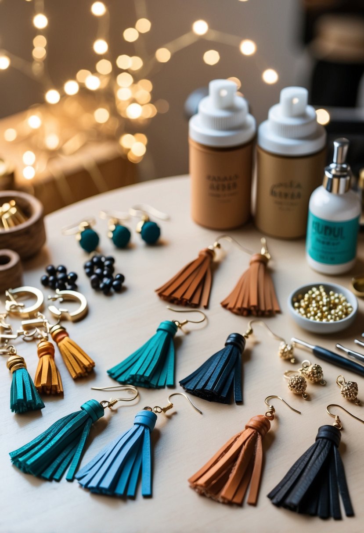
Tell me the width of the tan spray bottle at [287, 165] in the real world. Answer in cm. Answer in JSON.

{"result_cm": 4.5}

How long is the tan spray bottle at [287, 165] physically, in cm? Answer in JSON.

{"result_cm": 10.5}

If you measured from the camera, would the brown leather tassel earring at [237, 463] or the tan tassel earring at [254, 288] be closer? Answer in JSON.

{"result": "brown leather tassel earring"}

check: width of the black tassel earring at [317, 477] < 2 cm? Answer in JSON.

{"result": false}

